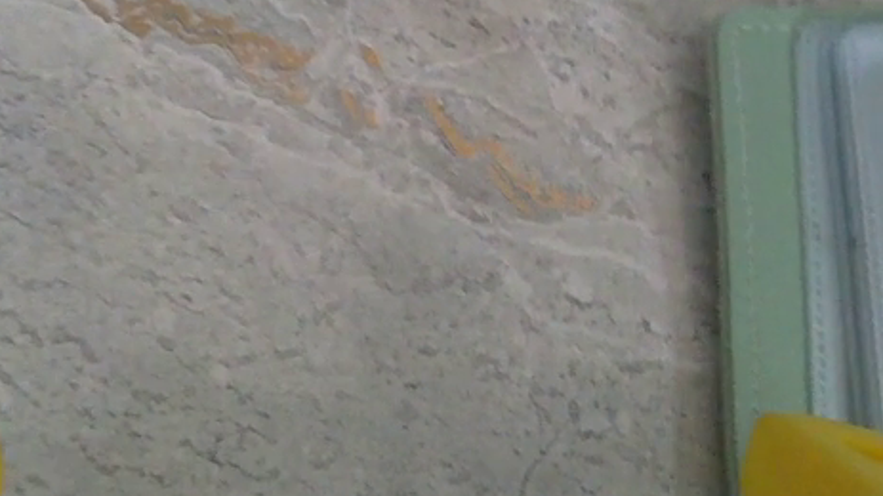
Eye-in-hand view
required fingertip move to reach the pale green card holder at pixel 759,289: 6.4 centimetres right / 0.2 centimetres up / 3.4 centimetres forward
